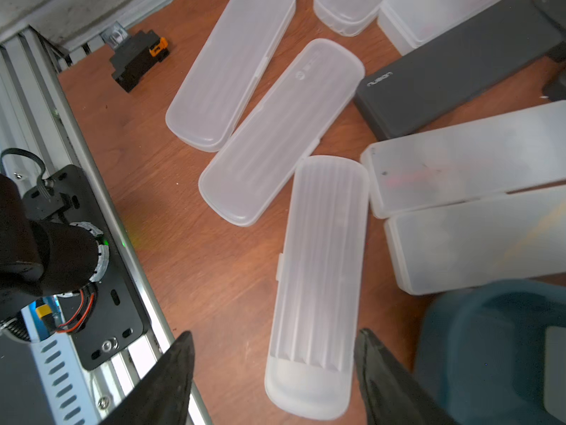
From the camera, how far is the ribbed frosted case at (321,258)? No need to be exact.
around 0.24 m

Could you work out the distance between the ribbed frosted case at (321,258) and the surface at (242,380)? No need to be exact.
around 0.13 m

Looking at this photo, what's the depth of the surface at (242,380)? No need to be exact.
around 0.23 m

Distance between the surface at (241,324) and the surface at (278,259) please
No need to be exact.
around 0.07 m

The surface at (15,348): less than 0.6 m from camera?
yes

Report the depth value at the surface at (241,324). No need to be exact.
around 0.24 m

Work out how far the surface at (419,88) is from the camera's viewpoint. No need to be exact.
around 0.25 m

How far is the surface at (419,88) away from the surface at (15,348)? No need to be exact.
around 0.48 m

